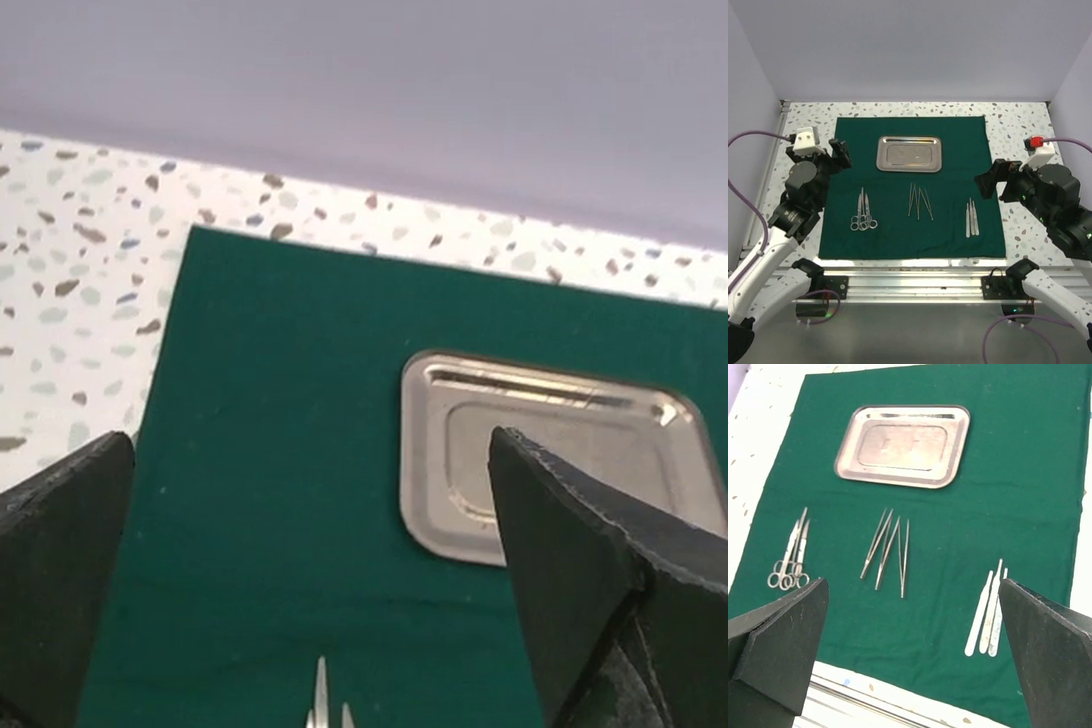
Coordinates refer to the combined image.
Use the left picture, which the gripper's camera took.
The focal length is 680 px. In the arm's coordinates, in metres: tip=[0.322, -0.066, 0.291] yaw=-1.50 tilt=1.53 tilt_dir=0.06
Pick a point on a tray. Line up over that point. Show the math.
Tray: at (564, 404)
Going straight down, the gripper lands at: (243, 700)
Offset right in the image ≈ 0.231 m
Offset up in the image ≈ 0.211 m
Image right, in the arm's axes = (cos(yaw), sin(yaw)) = (cos(-1.50), sin(-1.50)) = (0.071, -0.997)
Image up, in the arm's axes = (-sin(yaw), cos(yaw)) = (0.997, 0.071)
Move = offset right * image right + offset up * image up = 0.231 * (0.071, -0.997) + 0.211 * (0.997, 0.071) = (0.227, -0.215) m
New position = tip + move = (0.322, -0.066) + (0.227, -0.215) = (0.549, -0.281) m
Length of the move = sqrt(0.227^2 + (-0.215)^2) = 0.313 m
Lined up to begin with (within 0.02 m)? 0.313 >= 0.02, so no
